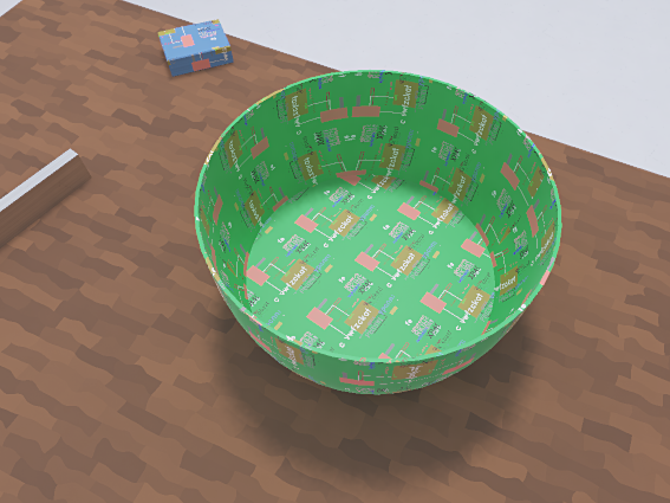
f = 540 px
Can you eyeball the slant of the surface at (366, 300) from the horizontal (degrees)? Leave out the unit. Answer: 0
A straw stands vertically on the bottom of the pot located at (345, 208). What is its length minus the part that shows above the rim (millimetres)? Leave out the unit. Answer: 82
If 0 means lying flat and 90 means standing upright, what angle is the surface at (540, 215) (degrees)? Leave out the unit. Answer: 88
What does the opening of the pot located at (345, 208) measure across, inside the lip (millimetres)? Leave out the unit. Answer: 187
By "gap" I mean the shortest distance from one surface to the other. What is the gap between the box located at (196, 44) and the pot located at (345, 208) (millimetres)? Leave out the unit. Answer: 147
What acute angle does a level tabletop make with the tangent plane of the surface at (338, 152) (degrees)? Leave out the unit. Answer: 76
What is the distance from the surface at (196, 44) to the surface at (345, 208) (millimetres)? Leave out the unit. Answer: 204
